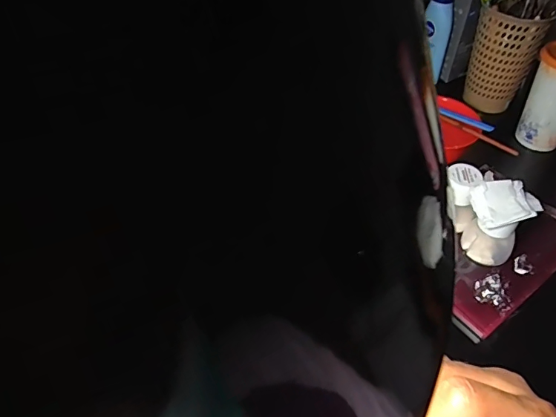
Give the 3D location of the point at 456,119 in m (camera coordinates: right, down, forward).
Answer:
(0.225, -0.110, 0.538)

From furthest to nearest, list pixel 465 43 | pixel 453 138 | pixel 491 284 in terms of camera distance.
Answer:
1. pixel 465 43
2. pixel 453 138
3. pixel 491 284

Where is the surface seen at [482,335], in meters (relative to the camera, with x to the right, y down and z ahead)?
(0.190, 0.116, 0.391)

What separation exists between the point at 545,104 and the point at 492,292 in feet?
0.906

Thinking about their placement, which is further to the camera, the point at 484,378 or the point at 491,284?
the point at 491,284

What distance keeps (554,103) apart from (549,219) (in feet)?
0.509

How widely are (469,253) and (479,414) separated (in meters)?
0.302

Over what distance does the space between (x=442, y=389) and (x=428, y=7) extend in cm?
59.5

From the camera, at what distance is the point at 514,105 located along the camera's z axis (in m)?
0.638

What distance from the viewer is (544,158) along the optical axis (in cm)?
57.2

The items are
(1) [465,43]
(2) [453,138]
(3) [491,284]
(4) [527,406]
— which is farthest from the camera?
(1) [465,43]

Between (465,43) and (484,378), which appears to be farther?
(465,43)

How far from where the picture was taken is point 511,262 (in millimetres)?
440

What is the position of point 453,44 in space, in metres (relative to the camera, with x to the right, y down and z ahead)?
(0.267, -0.245, 0.651)

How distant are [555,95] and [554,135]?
6.0 cm

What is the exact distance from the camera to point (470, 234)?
0.449 meters

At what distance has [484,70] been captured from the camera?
1.979 ft

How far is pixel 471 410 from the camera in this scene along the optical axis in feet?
0.564

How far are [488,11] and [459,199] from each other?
0.936ft

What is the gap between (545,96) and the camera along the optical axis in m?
0.529

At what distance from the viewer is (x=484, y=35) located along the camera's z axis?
0.579 m

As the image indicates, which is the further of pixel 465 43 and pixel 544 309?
pixel 465 43

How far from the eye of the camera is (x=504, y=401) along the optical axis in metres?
0.176
